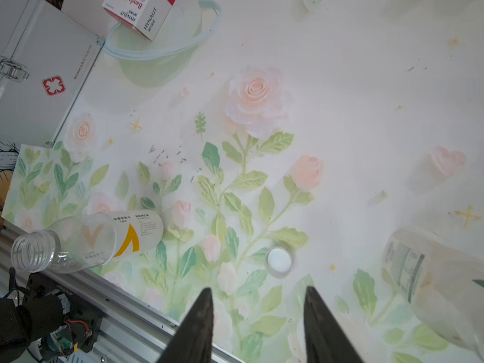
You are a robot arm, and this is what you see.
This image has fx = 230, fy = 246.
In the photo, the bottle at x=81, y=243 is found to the left of the gripper.
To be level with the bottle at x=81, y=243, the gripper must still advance 6 in.
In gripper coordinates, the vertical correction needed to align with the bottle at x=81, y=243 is 5 in down.
